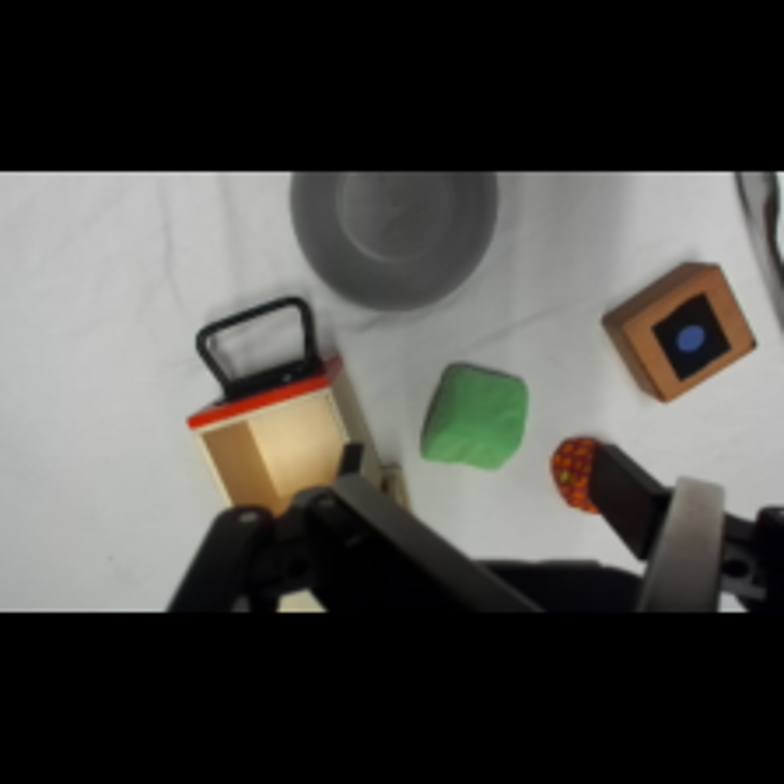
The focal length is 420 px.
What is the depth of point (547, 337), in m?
0.397
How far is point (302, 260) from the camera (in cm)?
37.1
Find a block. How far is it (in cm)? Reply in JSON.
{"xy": [687, 327], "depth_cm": 35.7}
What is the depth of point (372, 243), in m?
0.309
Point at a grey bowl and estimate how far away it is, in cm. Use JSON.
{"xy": [386, 239], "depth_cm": 30.8}
